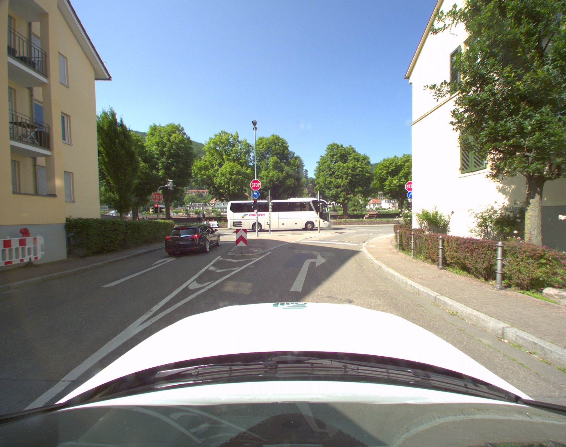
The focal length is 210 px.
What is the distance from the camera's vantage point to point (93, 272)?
742 centimetres

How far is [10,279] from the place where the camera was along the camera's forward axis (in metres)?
6.01

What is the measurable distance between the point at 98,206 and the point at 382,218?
43.1 metres

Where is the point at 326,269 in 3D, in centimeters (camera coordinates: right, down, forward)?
(126, 147, 672)

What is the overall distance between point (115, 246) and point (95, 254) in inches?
37.2

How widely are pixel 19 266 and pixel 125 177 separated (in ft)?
41.8

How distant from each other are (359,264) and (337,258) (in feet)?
3.91

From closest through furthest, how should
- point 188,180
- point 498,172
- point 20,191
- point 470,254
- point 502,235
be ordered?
point 470,254, point 498,172, point 502,235, point 20,191, point 188,180

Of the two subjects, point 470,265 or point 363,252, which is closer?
point 470,265

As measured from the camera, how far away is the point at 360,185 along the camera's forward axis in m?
41.8

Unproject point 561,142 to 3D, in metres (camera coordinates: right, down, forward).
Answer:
(5.77, -1.65, 4.45)

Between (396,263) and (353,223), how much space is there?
29156 mm

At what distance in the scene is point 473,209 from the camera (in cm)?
833

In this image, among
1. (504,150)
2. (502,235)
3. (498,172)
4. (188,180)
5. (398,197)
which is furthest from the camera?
(398,197)

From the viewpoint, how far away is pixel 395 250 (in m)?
9.35

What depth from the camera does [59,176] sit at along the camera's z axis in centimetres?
864

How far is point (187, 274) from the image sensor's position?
6372mm

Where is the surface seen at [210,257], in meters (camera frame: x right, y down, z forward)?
(-3.35, 1.50, 9.24)

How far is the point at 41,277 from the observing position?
6166 millimetres

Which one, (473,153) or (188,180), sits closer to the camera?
(473,153)

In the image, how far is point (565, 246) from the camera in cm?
572

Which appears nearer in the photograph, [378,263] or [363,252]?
[378,263]

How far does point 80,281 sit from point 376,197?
135ft
